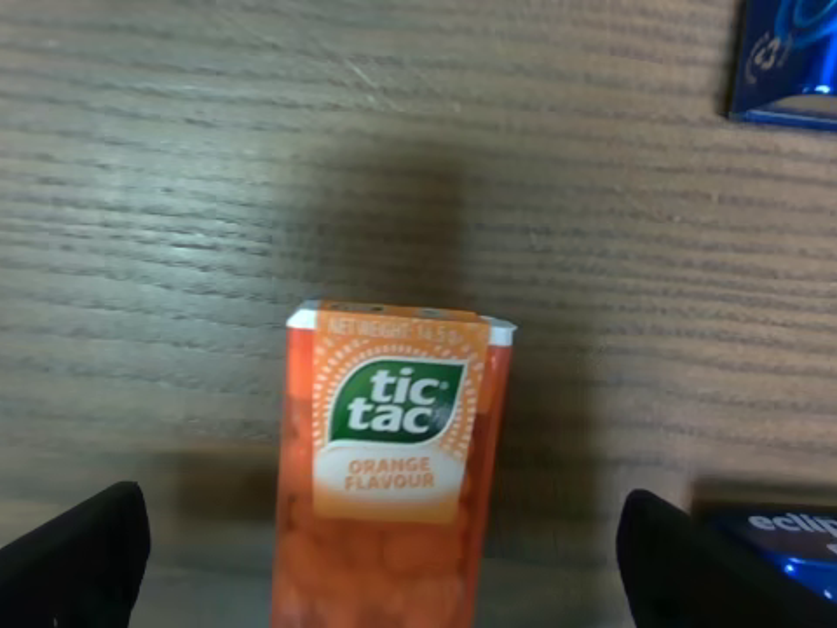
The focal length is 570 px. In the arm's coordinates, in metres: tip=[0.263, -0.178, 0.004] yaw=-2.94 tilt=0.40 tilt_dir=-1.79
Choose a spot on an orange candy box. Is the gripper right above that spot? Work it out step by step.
Orange candy box: at (393, 471)
Spot straight below the gripper: (372, 524)
Error right in the image ≈ 0.003 m
Error up in the image ≈ 0.013 m
Image right, in the arm's axes = (cos(yaw), sin(yaw)) = (cos(-2.94), sin(-2.94)) = (-0.980, -0.200)
Image up, in the arm's axes = (-sin(yaw), cos(yaw)) = (0.200, -0.980)
Move = error right · image right + error up · image up = 0.003 · (-0.980, -0.200) + 0.013 · (0.200, -0.980) = (0.000, -0.013) m
New position = tip + move = (0.263, -0.178) + (0.000, -0.013) = (0.263, -0.191) m
Length of the move = √(0.000² + (-0.013)²) = 0.013 m
Lined up (within 0.02 m)? 0.013 < 0.02, so yes
